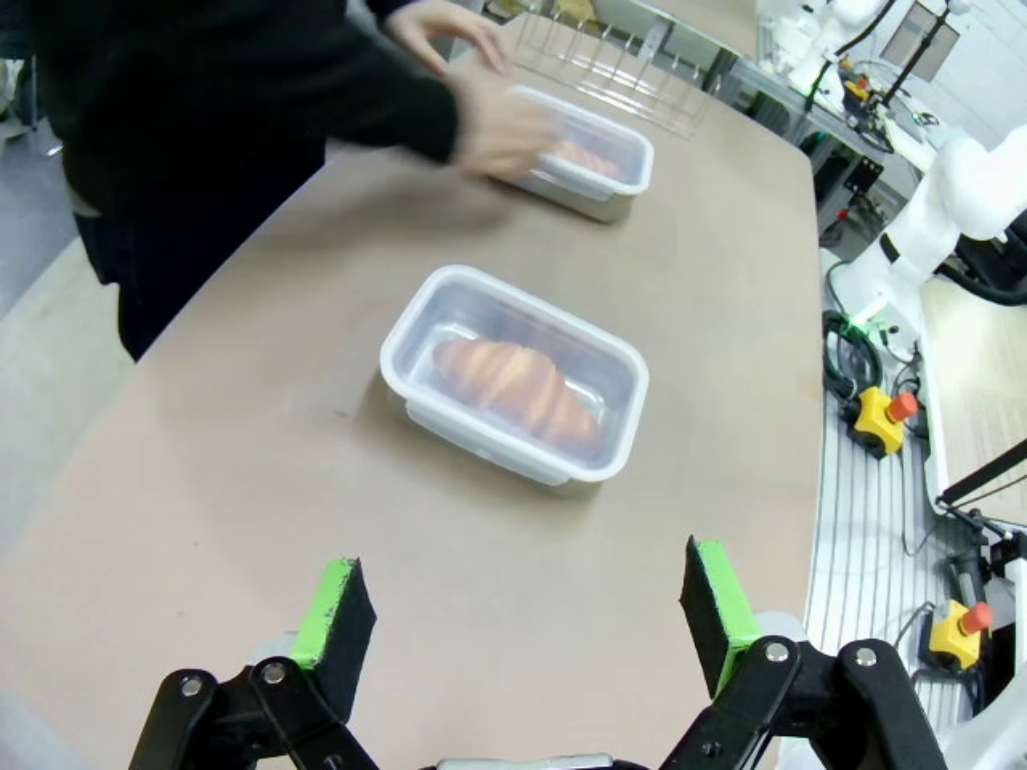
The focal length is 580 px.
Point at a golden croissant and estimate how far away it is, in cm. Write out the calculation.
Pixel: (515, 384)
Opposite edges: (441, 344), (599, 429)
Span in pixels = √((599 − 441)² + (429 − 344)²) = 179 px
Real span ≈ 14.6 cm
Depth = focal length × real span / span in pixels = 580 × 14.6 / 179 = 47.3 cm
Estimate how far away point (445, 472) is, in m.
0.433
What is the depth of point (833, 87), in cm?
162.8
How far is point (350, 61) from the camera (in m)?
0.383
